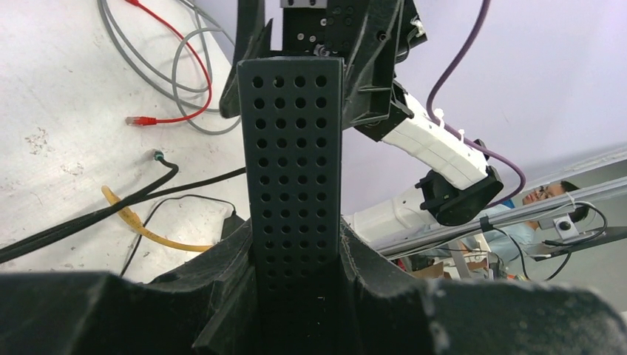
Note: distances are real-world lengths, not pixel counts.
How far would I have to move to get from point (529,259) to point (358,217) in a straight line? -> Roughly 49.6 cm.
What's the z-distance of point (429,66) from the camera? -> I'd estimate 75.0 cm.
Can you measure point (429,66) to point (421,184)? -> About 34.4 cm, straight-line.
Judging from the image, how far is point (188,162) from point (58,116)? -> roughly 20.5 cm
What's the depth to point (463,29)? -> Approximately 70.4 cm.
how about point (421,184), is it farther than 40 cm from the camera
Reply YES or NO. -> YES.
